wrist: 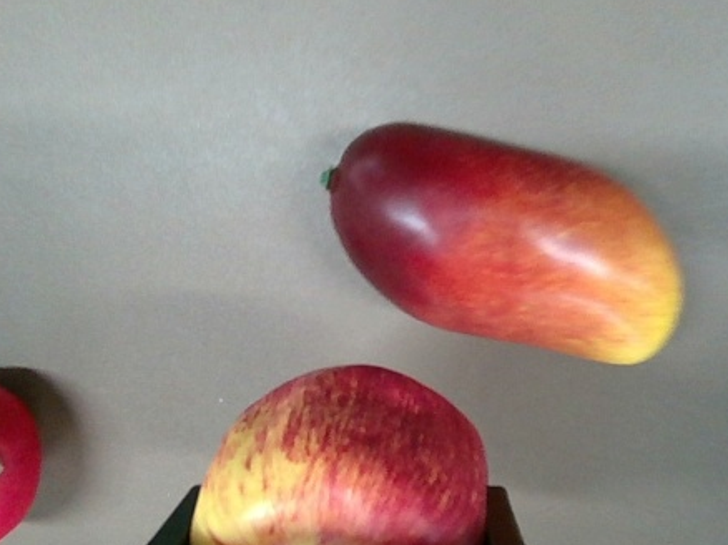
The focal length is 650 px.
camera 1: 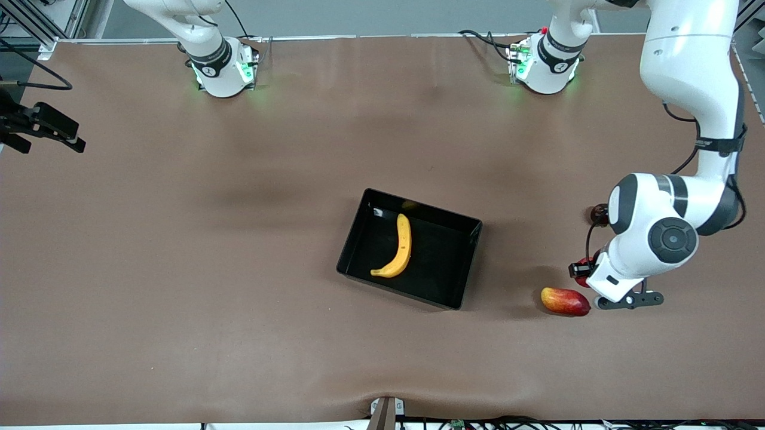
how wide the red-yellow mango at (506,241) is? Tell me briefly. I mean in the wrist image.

The span of the red-yellow mango at (506,241) from edge to edge is 6.1 cm.

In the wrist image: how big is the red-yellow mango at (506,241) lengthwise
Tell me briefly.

The estimate for the length of the red-yellow mango at (506,241) is 11.7 cm.

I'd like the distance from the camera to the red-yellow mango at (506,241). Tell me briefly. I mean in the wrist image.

The camera sees the red-yellow mango at (506,241) at a depth of 19.2 cm.

